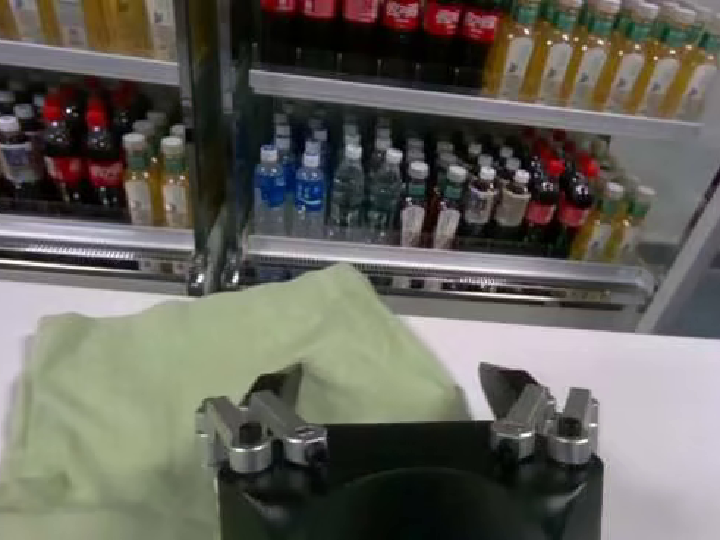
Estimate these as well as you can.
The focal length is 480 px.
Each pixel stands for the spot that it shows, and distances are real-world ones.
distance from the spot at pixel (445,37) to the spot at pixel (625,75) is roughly 34.9 cm
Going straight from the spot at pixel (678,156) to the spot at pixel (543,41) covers 41.6 cm.
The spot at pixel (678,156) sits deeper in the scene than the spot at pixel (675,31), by 15.1 cm.
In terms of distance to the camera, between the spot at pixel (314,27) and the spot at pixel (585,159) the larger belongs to the spot at pixel (585,159).
